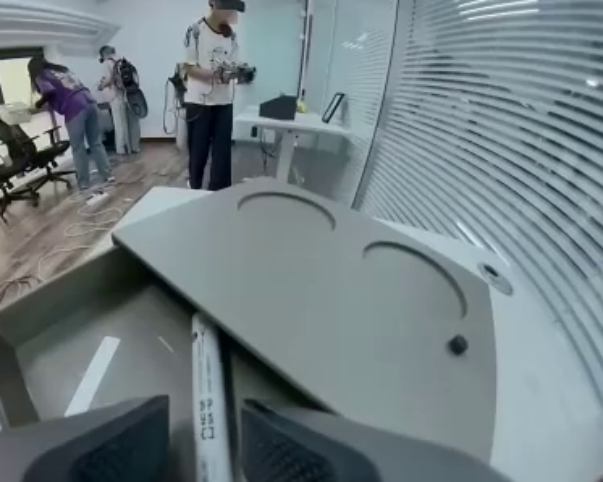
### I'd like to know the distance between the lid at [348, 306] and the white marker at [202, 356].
3.2 in.

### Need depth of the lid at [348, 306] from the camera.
5.2 in.

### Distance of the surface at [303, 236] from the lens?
7.1 in.

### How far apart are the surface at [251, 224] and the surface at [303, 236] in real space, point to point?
1.5 in.

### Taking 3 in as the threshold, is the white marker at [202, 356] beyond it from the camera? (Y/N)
Y.

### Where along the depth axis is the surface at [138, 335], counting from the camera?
4.6 in.

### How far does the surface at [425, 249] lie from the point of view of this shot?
8.4 in.

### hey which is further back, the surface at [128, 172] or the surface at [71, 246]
The surface at [128, 172].

